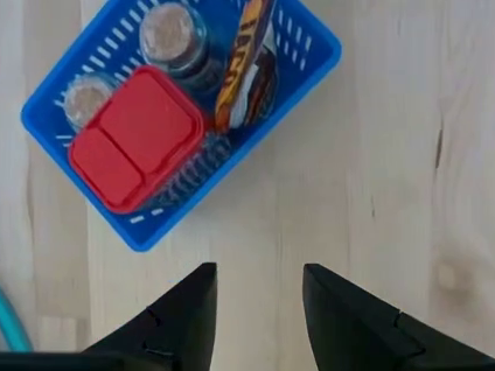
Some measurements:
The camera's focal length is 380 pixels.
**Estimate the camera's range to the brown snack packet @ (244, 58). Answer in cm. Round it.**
17 centimeters

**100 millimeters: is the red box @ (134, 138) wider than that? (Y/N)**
N

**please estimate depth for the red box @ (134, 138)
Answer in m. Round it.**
0.18 meters

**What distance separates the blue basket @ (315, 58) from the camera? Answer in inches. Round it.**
8 inches

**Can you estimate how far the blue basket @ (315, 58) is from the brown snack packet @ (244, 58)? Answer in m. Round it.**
0.05 meters

